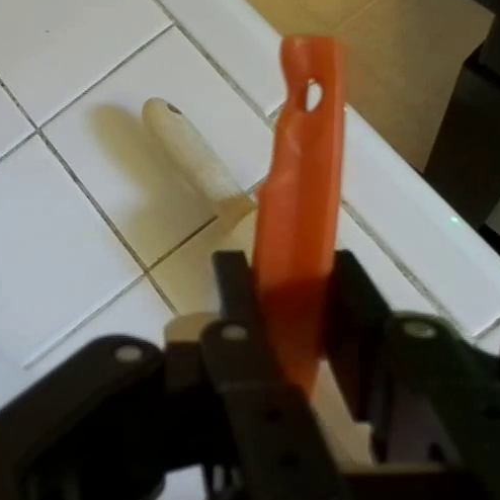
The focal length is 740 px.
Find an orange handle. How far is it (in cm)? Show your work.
Pixel: (303, 185)
Edges: (258, 209), (336, 218)
Size in pixels = √((336 − 258)² + (218 − 209)²) = 79 px
Actual size ≈ 1.7 cm
Distance from the camera = focal length × actual size ÷ size in pixels = 740 × 1.7 ÷ 79 = 15.9 cm
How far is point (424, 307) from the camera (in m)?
0.366
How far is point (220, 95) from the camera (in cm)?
42.3
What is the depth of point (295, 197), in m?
0.158
